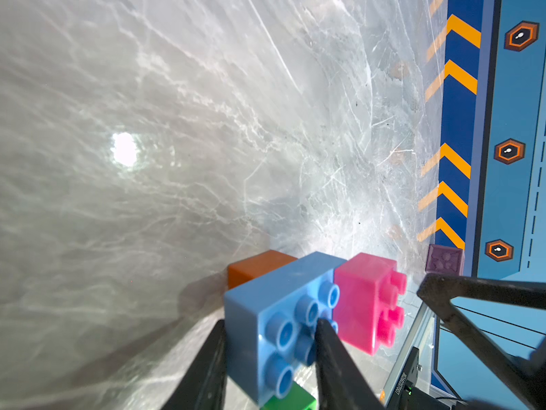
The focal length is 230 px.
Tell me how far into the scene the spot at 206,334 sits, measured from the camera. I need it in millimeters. 106
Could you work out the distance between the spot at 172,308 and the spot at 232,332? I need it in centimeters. 2.9
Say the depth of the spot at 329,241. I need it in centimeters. 18.0
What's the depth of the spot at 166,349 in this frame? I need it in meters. 0.093
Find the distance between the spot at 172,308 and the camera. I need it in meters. 0.093
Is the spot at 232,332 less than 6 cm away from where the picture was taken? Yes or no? no
